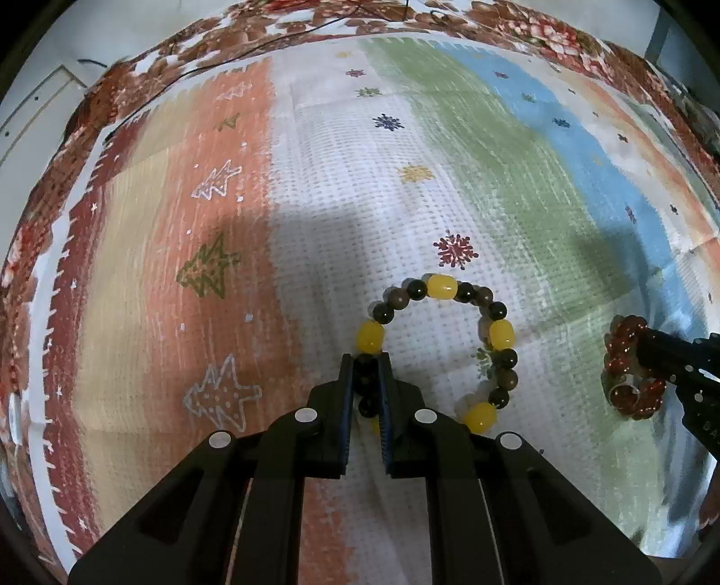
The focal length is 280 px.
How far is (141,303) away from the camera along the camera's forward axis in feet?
0.417

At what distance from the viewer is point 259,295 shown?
127mm

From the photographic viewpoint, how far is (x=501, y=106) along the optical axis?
0.641ft

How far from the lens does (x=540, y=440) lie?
3.86 inches

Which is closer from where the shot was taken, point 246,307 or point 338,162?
point 246,307

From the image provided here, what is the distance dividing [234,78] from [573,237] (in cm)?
38.5

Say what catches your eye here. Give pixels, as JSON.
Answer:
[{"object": "red bracelet", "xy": [626, 341]}, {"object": "red floral cover", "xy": [540, 32]}]

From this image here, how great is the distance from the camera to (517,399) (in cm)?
10.7

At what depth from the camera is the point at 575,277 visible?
5.09 inches

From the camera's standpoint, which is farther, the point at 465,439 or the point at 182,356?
the point at 182,356

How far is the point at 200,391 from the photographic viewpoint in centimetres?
11.0

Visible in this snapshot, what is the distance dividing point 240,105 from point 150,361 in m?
0.235

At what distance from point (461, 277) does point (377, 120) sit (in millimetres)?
138

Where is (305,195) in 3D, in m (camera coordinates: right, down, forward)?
(-0.034, -0.059, 0.149)

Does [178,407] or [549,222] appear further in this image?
[549,222]

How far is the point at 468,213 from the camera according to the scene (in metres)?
0.145

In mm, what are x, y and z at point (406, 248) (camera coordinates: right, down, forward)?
(21, -24, 136)

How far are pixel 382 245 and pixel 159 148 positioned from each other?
24.7cm
